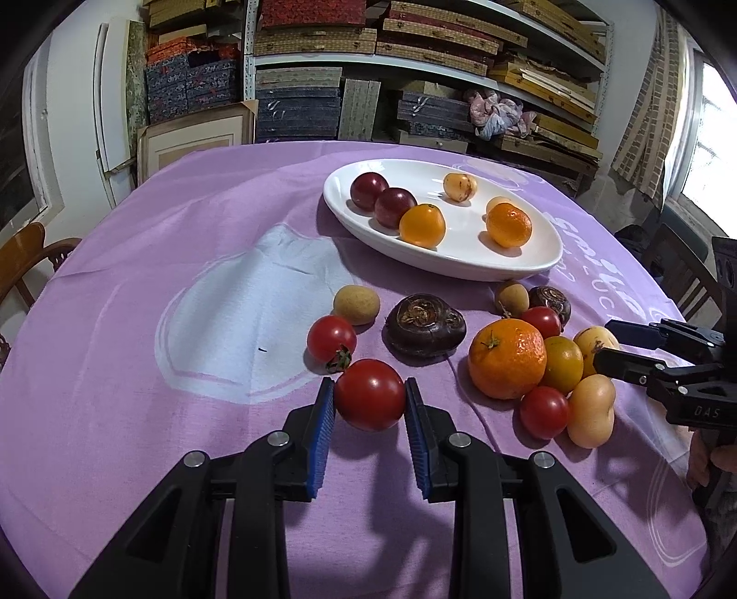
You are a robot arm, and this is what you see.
Q: How much more distant from the viewpoint is the point at (269, 119) than the point at (293, 545)? Report lengths in centimeters. Round it. Number only.
A: 95
Q: Tell me how far it is between the point at (293, 545) and the point at (522, 292). Report lengths in centimeters. Round it. Number only.
A: 21
Q: does the point at (246, 439) sit closer to the lens than the point at (522, 292) does
A: yes
Q: What is the Euclidean distance between the point at (242, 161) and the point at (386, 284)? Report lengths in centimeters. Round it. Number only.
A: 42
